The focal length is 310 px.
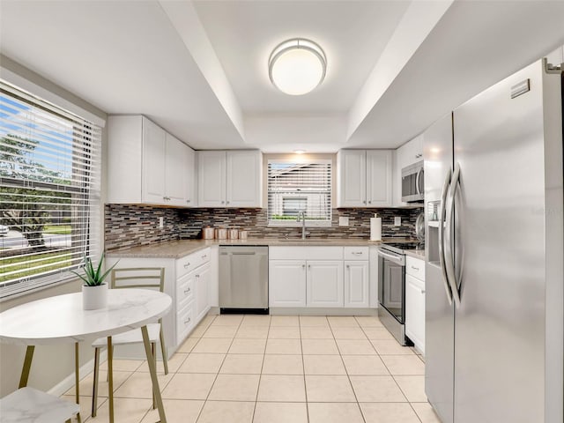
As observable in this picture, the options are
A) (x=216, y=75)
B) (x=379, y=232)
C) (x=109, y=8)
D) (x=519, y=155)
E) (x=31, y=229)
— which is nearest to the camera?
(x=519, y=155)

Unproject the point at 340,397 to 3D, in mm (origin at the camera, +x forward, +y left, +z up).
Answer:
(2074, -394, -1248)

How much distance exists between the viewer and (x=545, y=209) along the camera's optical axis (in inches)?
39.5

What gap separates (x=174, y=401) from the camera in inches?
79.8

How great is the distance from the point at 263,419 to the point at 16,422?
122 cm

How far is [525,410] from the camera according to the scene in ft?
3.54

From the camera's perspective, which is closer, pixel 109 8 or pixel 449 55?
pixel 109 8

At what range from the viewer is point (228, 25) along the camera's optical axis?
6.46 feet

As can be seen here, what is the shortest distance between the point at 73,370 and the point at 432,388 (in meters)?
2.46

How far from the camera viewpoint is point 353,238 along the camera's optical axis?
14.4 ft

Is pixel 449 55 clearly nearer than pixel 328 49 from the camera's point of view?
Yes

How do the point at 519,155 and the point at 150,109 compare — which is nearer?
the point at 519,155

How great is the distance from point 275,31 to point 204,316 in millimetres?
3070

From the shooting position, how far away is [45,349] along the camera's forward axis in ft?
6.54

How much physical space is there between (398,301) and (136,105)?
9.71 ft

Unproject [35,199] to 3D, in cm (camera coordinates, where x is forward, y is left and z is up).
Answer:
(199, 159, 8)

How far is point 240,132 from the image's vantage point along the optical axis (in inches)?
135

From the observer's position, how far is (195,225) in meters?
4.50

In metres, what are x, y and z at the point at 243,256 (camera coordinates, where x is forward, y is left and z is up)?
(3.79, 0.47, -0.55)

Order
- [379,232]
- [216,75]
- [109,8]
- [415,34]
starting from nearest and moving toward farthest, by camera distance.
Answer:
[109,8], [415,34], [216,75], [379,232]

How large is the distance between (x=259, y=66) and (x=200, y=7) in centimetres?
77

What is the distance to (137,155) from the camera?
270 centimetres

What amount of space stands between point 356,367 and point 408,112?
2.16 metres
